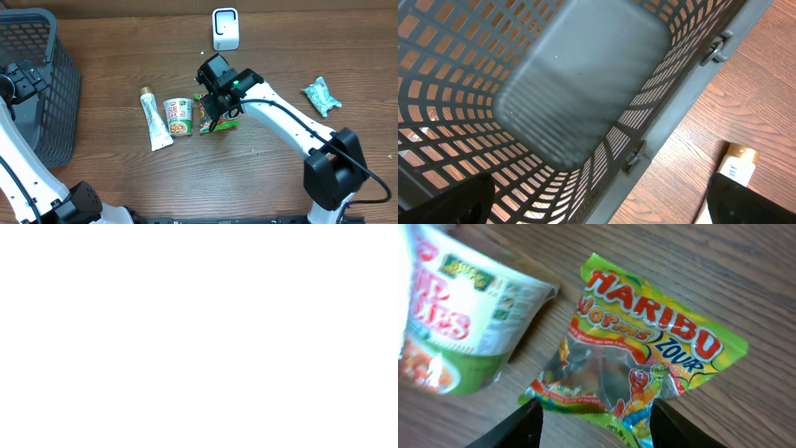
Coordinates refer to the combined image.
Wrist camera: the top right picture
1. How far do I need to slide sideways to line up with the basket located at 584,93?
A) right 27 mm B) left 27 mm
B
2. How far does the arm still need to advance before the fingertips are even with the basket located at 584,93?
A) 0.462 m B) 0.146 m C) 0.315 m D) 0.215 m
C
